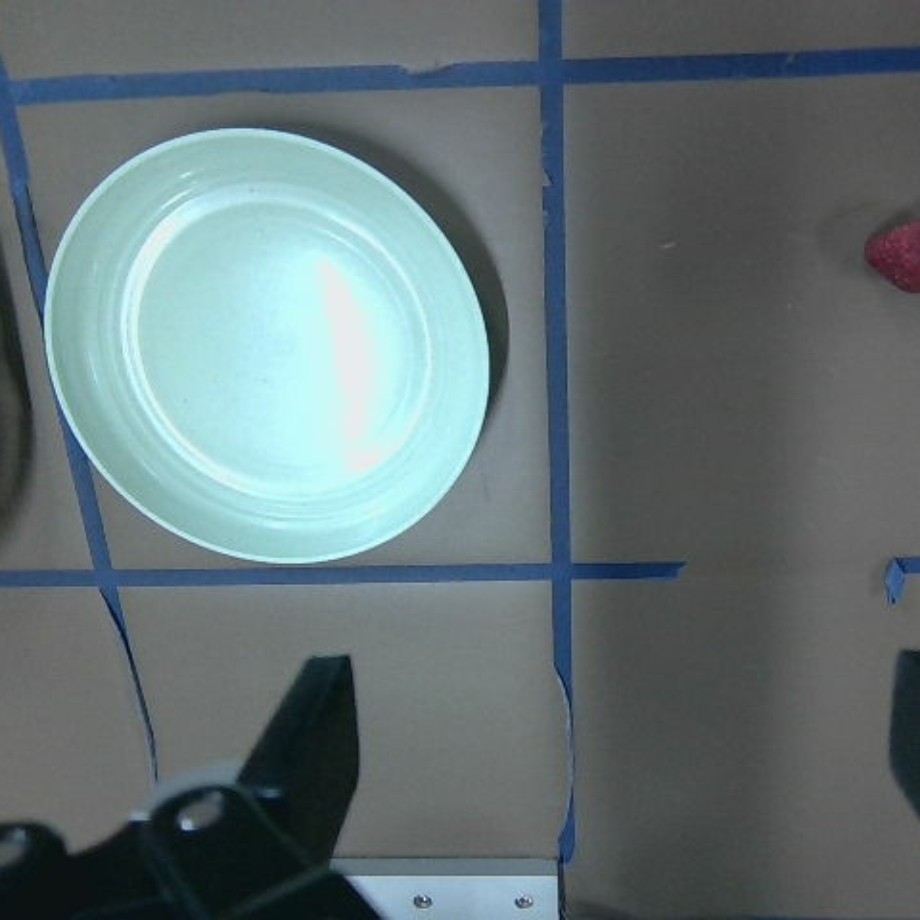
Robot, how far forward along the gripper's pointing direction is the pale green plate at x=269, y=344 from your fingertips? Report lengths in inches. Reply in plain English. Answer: The approach depth from the fingertips to the pale green plate at x=269, y=344 is about 10.5 in.
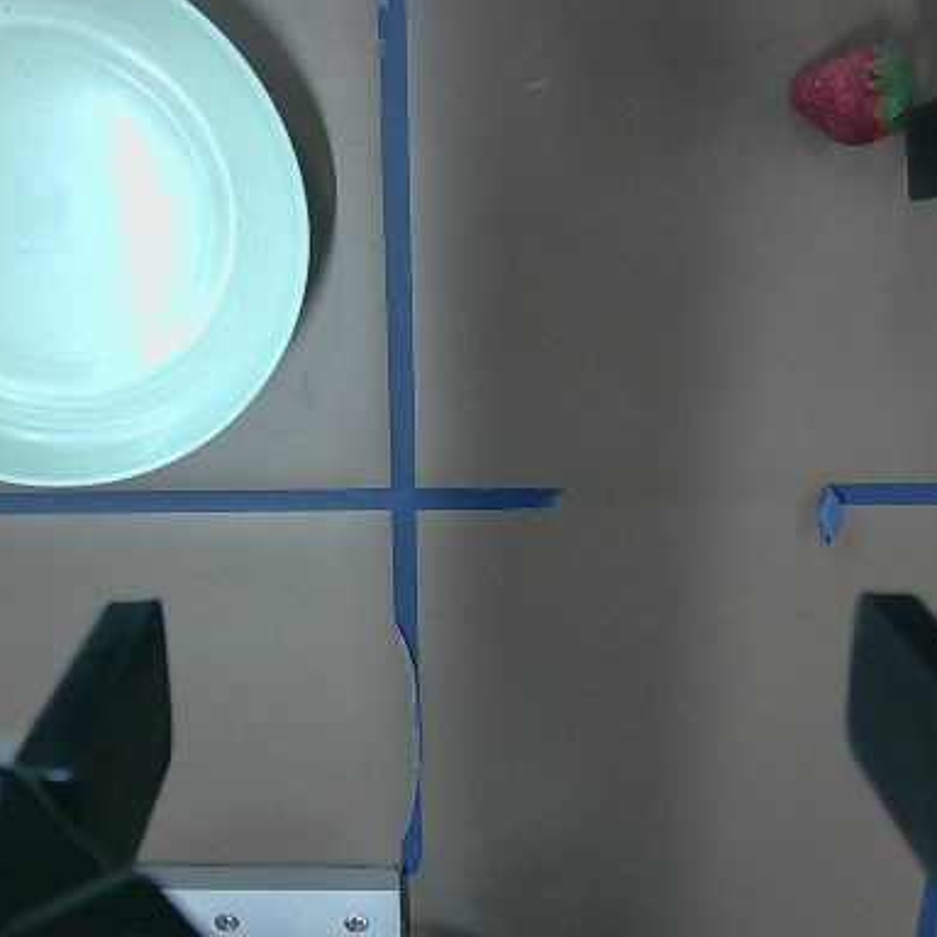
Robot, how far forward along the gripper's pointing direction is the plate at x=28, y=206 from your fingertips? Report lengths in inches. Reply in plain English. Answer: The approach depth from the fingertips to the plate at x=28, y=206 is about 10.4 in.
